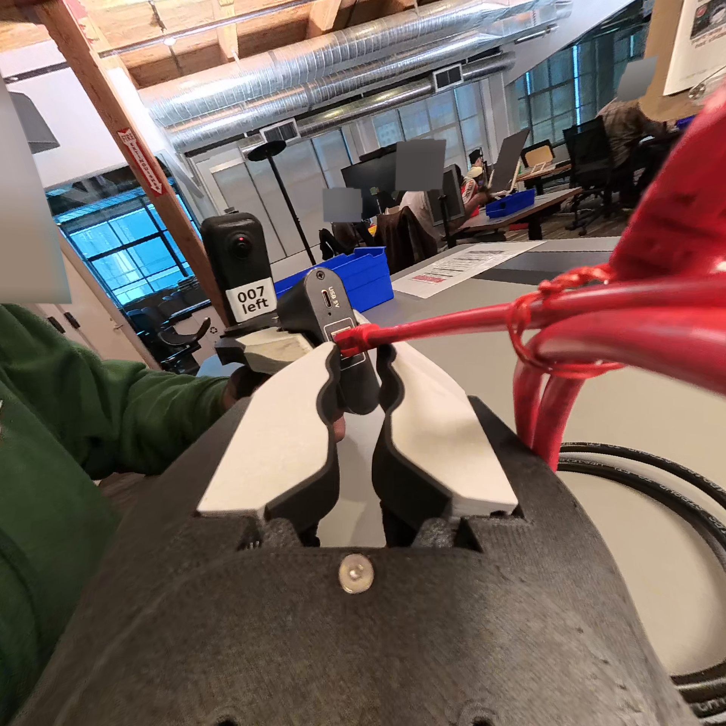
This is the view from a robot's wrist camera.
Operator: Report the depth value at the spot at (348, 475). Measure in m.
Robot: about 0.244 metres
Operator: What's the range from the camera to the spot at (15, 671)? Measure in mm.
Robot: about 176 millimetres
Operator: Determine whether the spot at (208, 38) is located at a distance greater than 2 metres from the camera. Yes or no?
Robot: yes
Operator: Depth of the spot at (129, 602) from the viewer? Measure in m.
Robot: about 0.050 metres
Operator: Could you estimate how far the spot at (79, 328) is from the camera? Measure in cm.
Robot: about 296.5 centimetres
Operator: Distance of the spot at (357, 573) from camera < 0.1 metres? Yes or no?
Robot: yes
